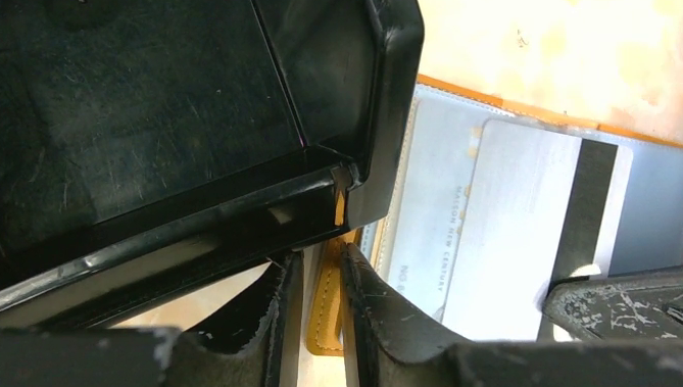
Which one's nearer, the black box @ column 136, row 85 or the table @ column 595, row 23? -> the black box
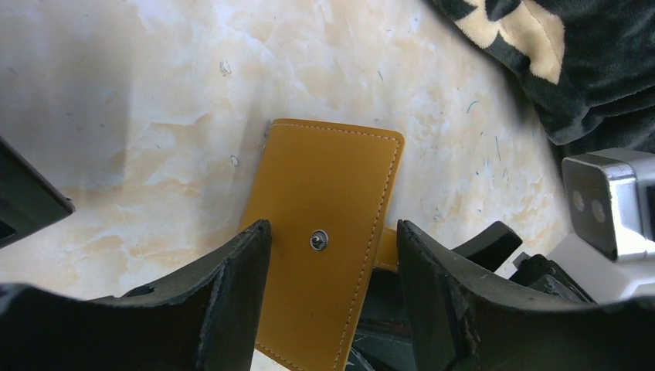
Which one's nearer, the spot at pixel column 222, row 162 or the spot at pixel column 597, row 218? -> the spot at pixel column 597, row 218
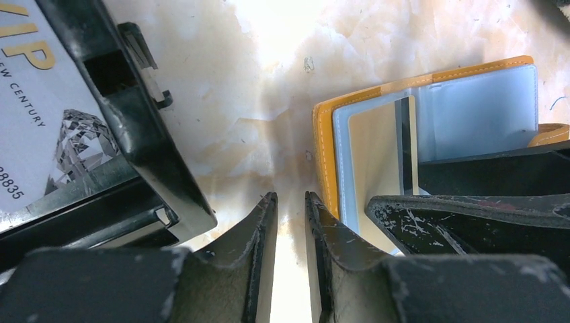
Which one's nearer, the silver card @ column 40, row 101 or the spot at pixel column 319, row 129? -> the silver card @ column 40, row 101
